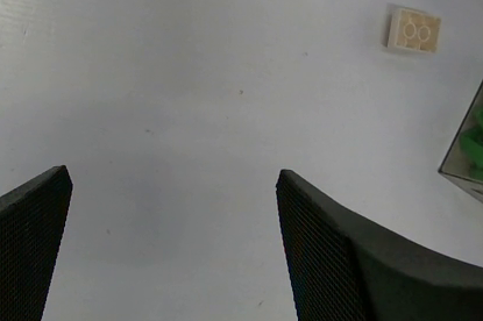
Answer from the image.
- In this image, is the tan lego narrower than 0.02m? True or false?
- False
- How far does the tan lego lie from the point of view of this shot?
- It's roughly 0.373m from the lens.
